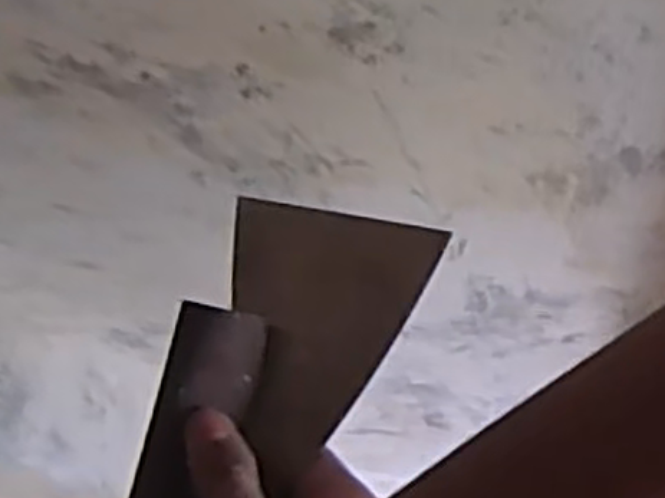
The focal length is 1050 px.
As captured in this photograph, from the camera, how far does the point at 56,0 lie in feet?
1.916

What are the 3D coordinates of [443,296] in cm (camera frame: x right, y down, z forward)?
(10.0, 4.2, 92.7)

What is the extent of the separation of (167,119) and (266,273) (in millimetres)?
297

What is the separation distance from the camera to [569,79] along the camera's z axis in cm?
61.0

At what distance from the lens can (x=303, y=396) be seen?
15.90 inches

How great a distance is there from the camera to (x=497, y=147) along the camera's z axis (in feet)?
2.287

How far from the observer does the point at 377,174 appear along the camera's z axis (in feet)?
2.476

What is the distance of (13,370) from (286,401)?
0.826 metres

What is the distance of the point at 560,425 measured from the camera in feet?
0.767

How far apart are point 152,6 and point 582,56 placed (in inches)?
9.37

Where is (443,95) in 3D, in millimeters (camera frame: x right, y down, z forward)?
(69, -94, 641)

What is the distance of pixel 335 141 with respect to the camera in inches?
28.07

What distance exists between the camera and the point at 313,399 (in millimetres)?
402

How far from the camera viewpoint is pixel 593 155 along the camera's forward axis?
70.0 cm

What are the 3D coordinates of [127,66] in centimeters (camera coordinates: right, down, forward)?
(-11.8, -10.7, 63.8)
